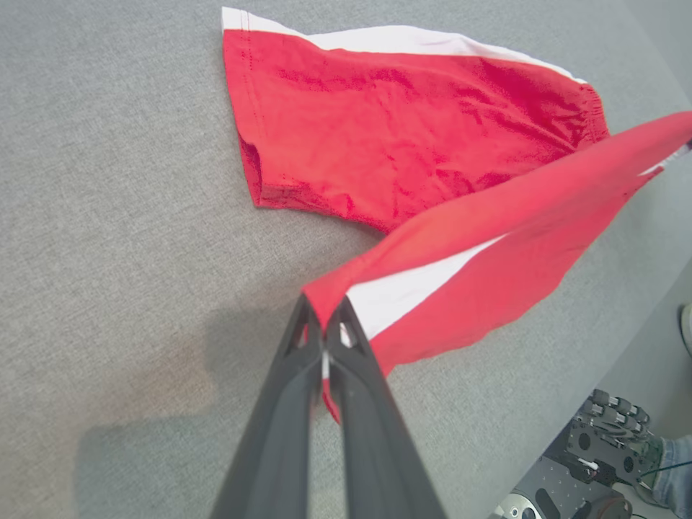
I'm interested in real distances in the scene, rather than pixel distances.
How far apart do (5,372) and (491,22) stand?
18.62 inches

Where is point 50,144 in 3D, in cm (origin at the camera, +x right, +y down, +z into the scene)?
(-17.5, -6.8, 19.7)

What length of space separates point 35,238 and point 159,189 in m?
0.069

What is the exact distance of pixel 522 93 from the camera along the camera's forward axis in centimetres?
29.6

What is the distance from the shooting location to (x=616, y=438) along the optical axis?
0.548m

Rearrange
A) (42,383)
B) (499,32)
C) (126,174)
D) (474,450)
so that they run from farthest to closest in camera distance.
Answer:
(499,32) > (474,450) > (126,174) > (42,383)

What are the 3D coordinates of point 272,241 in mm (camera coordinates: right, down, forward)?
(-46, -11, 221)

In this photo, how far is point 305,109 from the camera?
245mm

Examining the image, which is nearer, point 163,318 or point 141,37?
point 163,318

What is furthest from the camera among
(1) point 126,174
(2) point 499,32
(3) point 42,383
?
(2) point 499,32

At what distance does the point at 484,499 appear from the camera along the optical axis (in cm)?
25.9

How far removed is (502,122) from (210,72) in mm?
228

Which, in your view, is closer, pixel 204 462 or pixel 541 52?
pixel 204 462

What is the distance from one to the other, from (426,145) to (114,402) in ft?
0.834

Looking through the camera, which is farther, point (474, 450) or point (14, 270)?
point (474, 450)

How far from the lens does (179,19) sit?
249 millimetres

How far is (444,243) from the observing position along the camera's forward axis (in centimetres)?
13.6

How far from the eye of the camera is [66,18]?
0.227 m

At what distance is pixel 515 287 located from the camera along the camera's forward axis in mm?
242

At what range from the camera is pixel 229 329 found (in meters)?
0.202

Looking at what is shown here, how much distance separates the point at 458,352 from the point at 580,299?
5.55 inches

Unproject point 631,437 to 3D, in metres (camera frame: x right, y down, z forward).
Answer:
(0.433, 0.270, 0.548)

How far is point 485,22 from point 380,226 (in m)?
0.269
